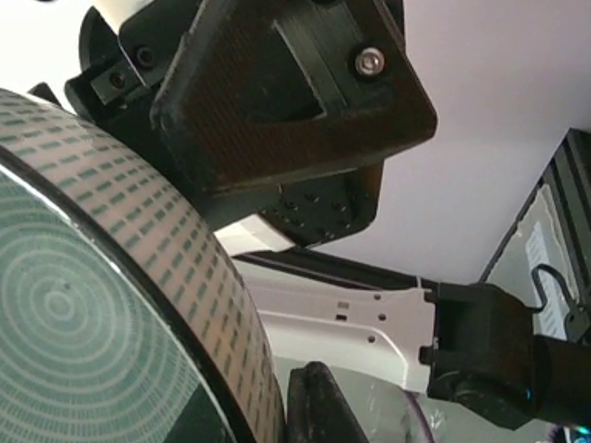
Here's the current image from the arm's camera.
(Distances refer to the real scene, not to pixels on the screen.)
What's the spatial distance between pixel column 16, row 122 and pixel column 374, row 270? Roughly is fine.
I'd say 77 centimeters.
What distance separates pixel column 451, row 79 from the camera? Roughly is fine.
Somewhere near 66 centimeters.
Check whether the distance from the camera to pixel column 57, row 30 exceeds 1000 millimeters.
no
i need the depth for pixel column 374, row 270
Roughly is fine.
About 82 centimeters from the camera.
